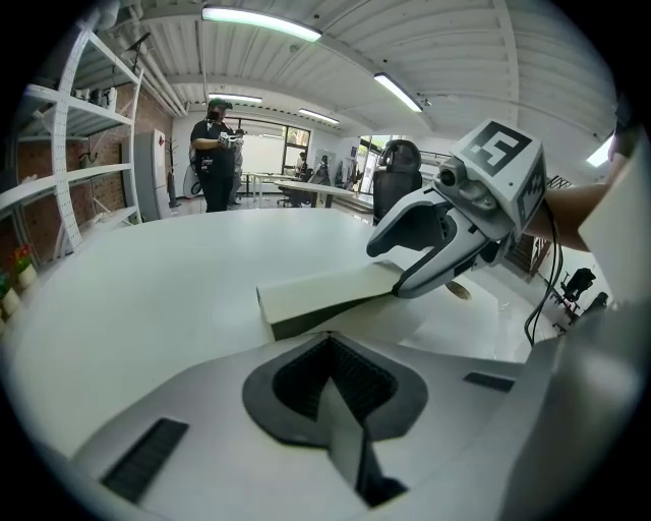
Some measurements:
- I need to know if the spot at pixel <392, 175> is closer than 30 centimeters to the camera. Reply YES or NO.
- NO
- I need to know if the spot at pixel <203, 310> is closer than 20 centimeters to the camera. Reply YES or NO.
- YES
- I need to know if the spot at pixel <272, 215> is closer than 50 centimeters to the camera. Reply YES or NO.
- YES
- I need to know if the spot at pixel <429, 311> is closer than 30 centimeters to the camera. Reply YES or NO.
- YES
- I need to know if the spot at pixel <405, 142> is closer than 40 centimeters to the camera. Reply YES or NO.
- NO
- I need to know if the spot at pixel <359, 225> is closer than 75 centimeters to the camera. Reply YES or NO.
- YES
